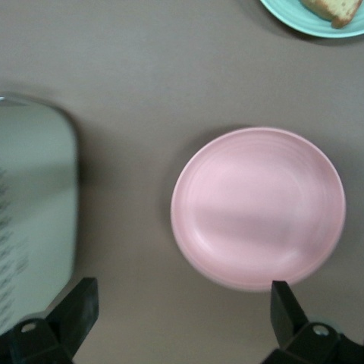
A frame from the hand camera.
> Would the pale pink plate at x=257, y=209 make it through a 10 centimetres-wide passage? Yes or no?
No
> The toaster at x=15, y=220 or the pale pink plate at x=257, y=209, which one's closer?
toaster
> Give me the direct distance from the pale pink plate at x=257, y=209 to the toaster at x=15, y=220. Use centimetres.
25.2
